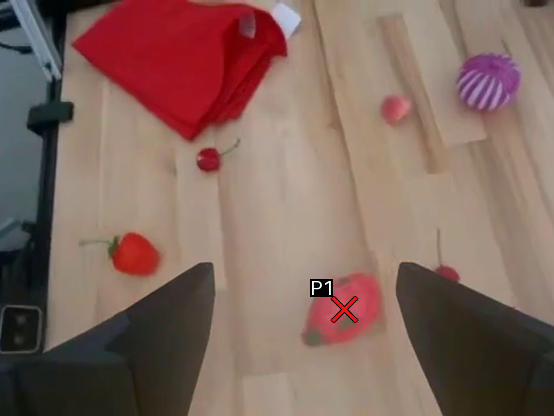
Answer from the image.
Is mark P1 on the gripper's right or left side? Easy: right.
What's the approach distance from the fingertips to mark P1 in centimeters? That'd be 15.1 cm.
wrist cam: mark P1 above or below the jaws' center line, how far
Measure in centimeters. Moving 11.9 cm down aligns it.
